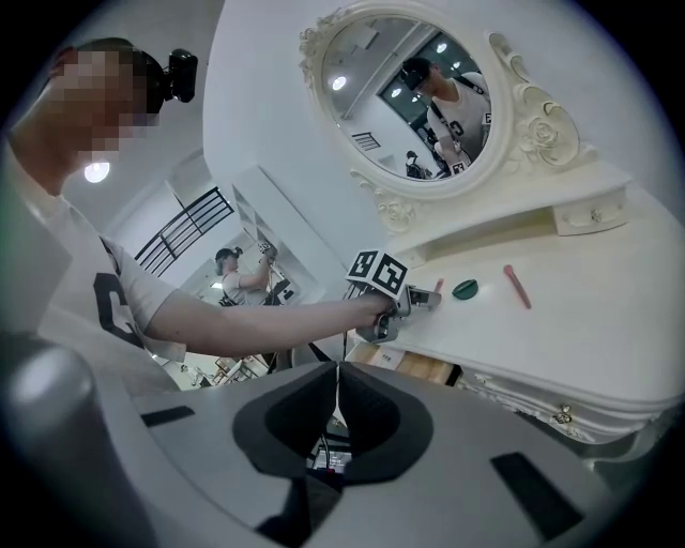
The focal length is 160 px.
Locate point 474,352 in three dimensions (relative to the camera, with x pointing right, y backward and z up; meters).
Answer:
(0.206, -0.190, -0.108)

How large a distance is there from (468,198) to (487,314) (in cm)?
33.5

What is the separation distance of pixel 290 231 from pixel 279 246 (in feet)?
0.66

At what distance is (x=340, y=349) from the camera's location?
49.47 inches

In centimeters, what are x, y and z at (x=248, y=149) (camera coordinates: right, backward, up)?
(-72.8, -98.6, 107.3)

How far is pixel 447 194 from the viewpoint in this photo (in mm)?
381

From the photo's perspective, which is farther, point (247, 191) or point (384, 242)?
point (247, 191)

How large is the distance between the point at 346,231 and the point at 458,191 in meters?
0.68

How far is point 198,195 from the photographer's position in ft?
8.75

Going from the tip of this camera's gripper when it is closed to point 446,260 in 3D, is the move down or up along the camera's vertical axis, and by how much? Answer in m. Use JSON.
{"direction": "up", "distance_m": 0.117}

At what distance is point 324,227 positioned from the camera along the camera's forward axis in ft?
3.62

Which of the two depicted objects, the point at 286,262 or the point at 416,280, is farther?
the point at 286,262

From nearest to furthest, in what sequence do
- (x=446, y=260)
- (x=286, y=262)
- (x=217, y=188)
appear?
(x=446, y=260) < (x=286, y=262) < (x=217, y=188)

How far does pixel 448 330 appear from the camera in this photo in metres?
0.26

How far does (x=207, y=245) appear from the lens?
2.55 meters

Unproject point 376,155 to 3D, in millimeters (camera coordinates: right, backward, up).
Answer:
(134, -486, 453)

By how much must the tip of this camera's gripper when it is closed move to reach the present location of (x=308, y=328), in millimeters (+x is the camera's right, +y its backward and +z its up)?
(-42, -147, -22)

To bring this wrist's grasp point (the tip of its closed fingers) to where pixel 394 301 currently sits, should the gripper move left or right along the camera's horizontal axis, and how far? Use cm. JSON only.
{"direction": "right", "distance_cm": 9.8}

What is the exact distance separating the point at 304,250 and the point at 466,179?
3.417ft

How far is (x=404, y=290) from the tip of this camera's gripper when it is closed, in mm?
199

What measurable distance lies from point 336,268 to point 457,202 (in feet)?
3.16

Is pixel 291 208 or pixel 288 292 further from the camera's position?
pixel 288 292

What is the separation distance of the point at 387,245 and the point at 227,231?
326.1 cm

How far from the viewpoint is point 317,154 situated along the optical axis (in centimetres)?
66.1

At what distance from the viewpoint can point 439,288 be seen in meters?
0.37

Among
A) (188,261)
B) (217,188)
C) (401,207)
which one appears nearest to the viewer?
(401,207)

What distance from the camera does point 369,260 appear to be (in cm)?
26.5
